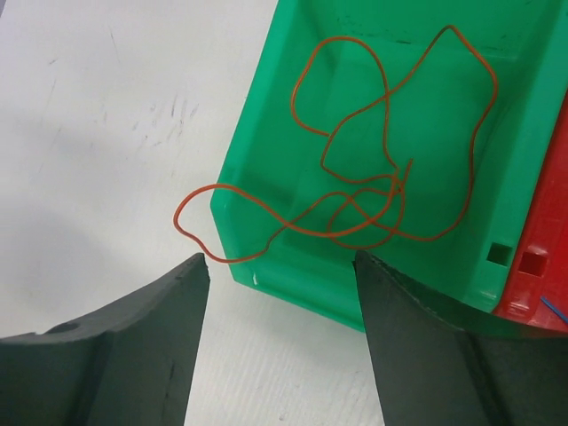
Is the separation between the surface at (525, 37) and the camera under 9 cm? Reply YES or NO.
NO

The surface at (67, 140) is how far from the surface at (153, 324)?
29.2 cm

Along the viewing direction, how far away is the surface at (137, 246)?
26.8 cm

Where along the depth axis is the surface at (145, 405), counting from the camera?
8.1 cm

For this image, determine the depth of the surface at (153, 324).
8.6 cm

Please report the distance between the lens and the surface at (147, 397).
8.3 cm

